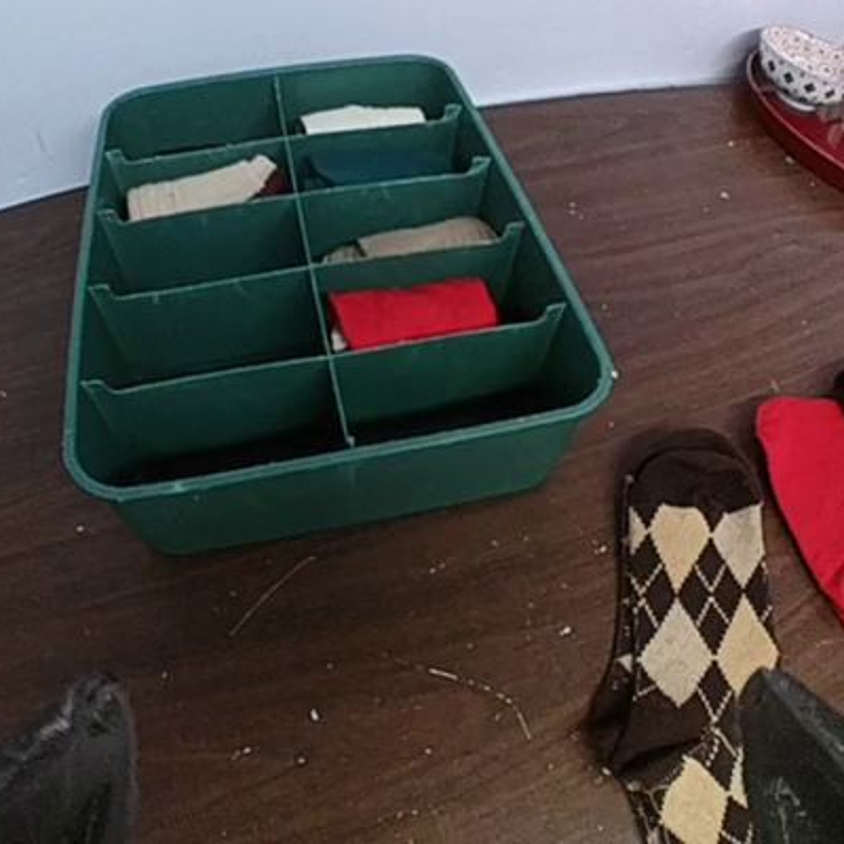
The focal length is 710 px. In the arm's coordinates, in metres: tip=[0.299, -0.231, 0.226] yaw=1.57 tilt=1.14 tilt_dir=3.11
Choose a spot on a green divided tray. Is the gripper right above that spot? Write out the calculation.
Green divided tray: at (338, 496)
Going straight down, the gripper lands at: (402, 812)
Gap right in the image: about -0.032 m
Gap up in the image: about 0.128 m
Image right, in the arm's axes = (cos(yaw), sin(yaw)) = (cos(1.57), sin(1.57)) = (0.001, 1.000)
Image up, in the arm's axes = (-sin(yaw), cos(yaw)) = (-1.000, 0.001)
Move = gap right * image right + gap up * image up = -0.032 * (0.001, 1.000) + 0.128 * (-1.000, 0.001) = (-0.128, -0.032) m
Goal = tip + move = (0.299, -0.231) + (-0.128, -0.032) = (0.171, -0.263) m
Distance to move = sqrt((-0.128)^2 + (-0.032)^2) = 0.132 m
Lined up (within 0.02 m)? 0.132 >= 0.02, so no
